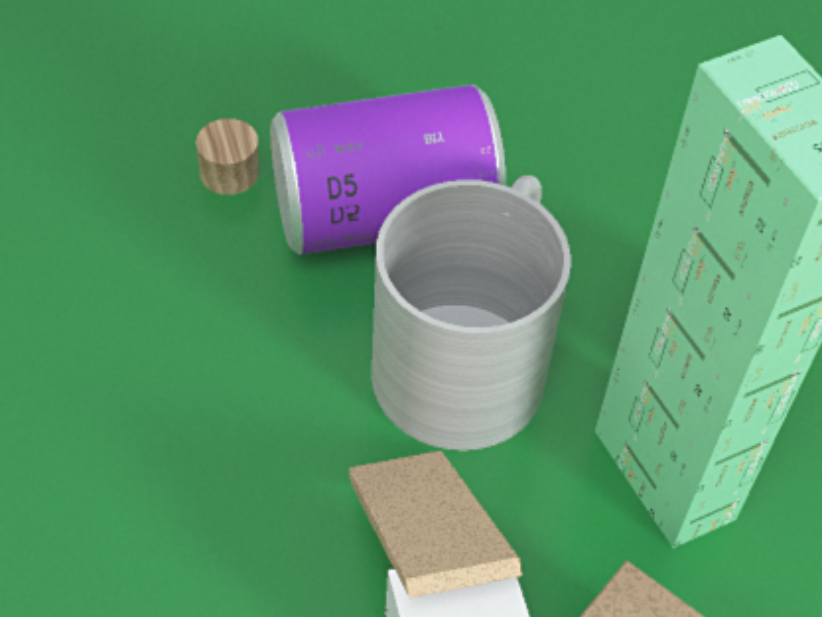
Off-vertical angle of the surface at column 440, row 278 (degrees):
0 deg
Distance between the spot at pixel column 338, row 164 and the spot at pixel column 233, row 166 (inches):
3.2 inches
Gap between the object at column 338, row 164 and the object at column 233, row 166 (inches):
0.4 inches
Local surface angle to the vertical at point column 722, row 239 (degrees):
0 deg
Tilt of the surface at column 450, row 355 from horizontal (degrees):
90 deg
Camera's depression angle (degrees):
54 deg
